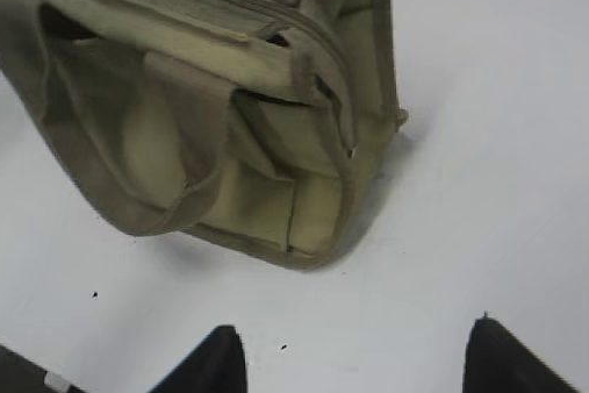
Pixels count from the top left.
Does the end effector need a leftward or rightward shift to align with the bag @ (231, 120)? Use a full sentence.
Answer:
Relative to the end effector, the bag @ (231, 120) falls on the left.
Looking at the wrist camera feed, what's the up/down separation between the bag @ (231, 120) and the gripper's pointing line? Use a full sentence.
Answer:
Measured in the wrist cam image, the bag @ (231, 120)'s vertical distance from the end effector's aim line is 9 mm up.
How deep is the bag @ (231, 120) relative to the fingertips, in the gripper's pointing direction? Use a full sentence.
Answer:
The remaining forward travel before the fingers are even with the bag @ (231, 120) is 214 mm.
